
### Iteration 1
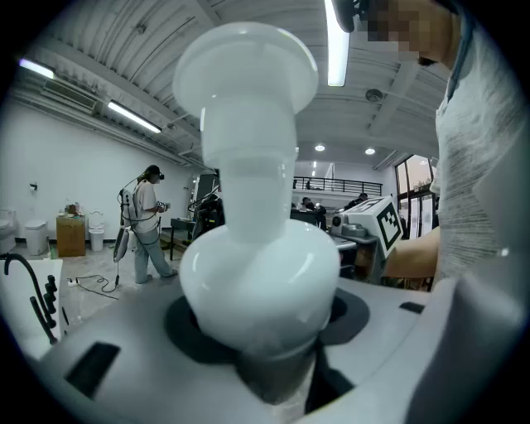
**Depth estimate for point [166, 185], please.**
~3.30 m

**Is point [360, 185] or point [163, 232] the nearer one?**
point [163, 232]

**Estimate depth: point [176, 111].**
~1.75 m

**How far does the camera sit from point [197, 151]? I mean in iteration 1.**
~3.04 m


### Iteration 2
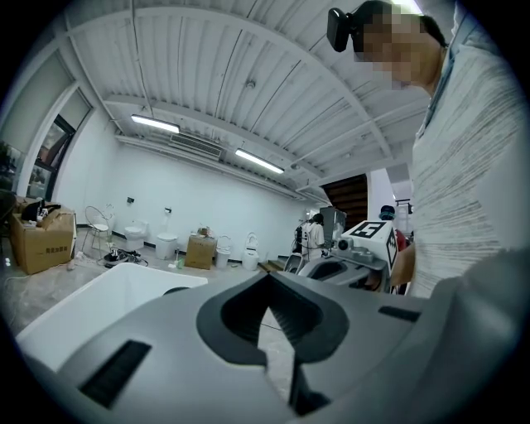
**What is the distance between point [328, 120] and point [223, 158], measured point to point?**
~2.95 m

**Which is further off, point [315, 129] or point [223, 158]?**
point [223, 158]

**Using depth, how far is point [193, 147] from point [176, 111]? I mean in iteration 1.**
~1.33 m

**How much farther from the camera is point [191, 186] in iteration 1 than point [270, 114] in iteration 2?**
2.49 m

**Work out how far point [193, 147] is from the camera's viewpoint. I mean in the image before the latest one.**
~3.04 m

